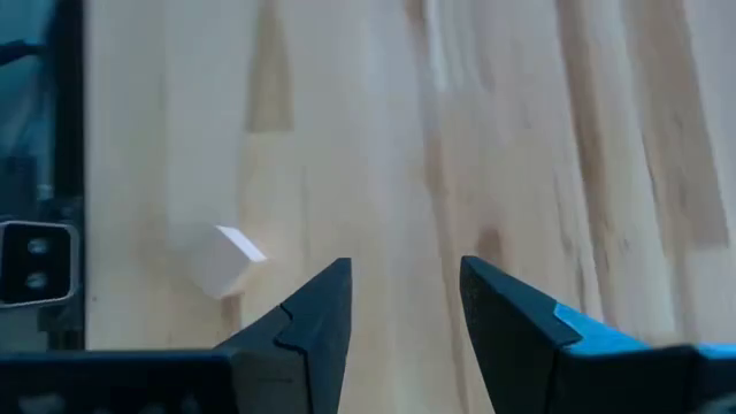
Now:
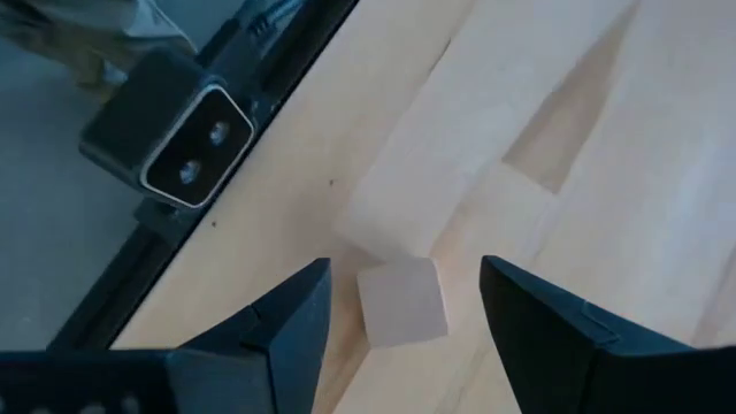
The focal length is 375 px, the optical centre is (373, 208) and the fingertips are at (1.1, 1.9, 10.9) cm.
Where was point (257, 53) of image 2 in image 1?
[36, 178]
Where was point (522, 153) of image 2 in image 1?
[257, 117]
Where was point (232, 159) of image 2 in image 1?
[68, 254]
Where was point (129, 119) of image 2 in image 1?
out of view
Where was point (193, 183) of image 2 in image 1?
[49, 285]
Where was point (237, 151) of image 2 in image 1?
[67, 247]
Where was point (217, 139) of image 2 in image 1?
[43, 250]
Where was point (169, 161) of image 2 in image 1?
[14, 283]
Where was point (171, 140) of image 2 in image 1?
[4, 269]
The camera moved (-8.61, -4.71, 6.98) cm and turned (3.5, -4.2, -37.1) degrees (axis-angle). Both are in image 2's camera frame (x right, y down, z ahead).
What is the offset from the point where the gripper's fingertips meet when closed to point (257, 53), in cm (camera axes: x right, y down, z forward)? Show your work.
Match in image 1: (36, 178)
Lens distortion: small
With the camera's turn undone = (36, 178) rotated by (-3.5, 4.2, 37.1) degrees = (158, 26)
Disparity in x = 158 - 257 = -99 px
Pixels from centre = 158 - 373 = -215 px
Depth = (focal length * move right - pixels from centre * move ahead) / disparity = (375 * (-8.61) - (-215) * 6.98) / (-99) = (-3228.75 - (-1500.7)) / (-99) = -1728.05 / (-99) = 17.5 cm
Right of the camera = (x - centre x) * depth / focal length = (257 - 373) * 17.5 / 375 = -5.4 cm
Down from the camera = (y - centre y) * depth / focal length = (53 - 208) * 17.5 / 375 = -7.2 cm
Offset = (right, down, depth) - fingertips = (-5.4, -7.2, 17.5) - (1.1, 1.9, 10.9) = (-6.5, -9.1, 6.6) cm
Would closing now pinch that exact spot? no
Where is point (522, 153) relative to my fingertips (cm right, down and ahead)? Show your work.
Match in image 1: (257, 117)
Lens distortion: small
With the camera's turn undone = (257, 117) rotated by (-3.5, 4.2, 37.1) degrees = (355, 99)
Disparity in x = 355 - 522 = -167 px
Pixels from centre = 355 - 373 = -18 px
Depth = (focal length * move right - pixels from centre * move ahead) / disparity = (375 * (-8.61) - (-18) * 6.98) / (-167) = (-3228.75 - (-125.64)) / (-167) = -3103.11 / (-167) = 18.6 cm
Right of the camera = (x - centre x) * depth / focal length = (522 - 373) * 18.6 / 375 = 7.4 cm
Down from the camera = (y - centre y) * depth / focal length = (153 - 208) * 18.6 / 375 = -2.7 cm
Offset = (right, down, depth) - fingertips = (7.4, -2.7, 18.6) - (1.1, 1.9, 10.9) = (6.3, -4.6, 7.7) cm
Would closing now pinch that exact spot? no
